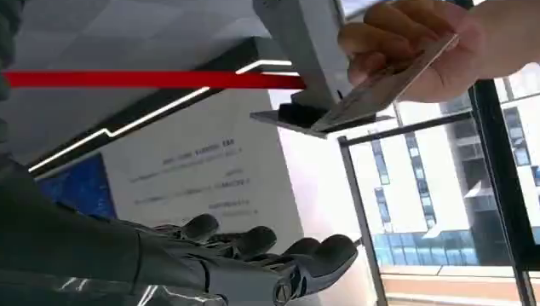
Question: Depth reading at point (468,250)?
1: 5.1 m
2: 3.5 m
3: 2.4 m
Answer: 2

Question: i need the depth for point (365,214)
1: 8.4 m
2: 2.0 m
3: 4.1 m
Answer: 3

Question: What is the distance between the camera and point (191,203)?
1: 8.4 m
2: 17.3 m
3: 4.1 m
Answer: 3

Question: Does point (161,125) lie farther from the camera than point (259,144)?
1: No
2: Yes
Answer: 2

Question: Find the depth of point (353,196).
1: 4.1 m
2: 8.1 m
3: 11.5 m
4: 5.7 m
Answer: 1

Question: Give the depth of point (198,173) relative to the camera.
1: 1.0 m
2: 2.0 m
3: 8.0 m
4: 4.0 m
Answer: 4

Question: Please estimate how far point (191,203) lies from point (468,250).
1: 1.7 m
2: 2.9 m
3: 4.8 m
Answer: 2

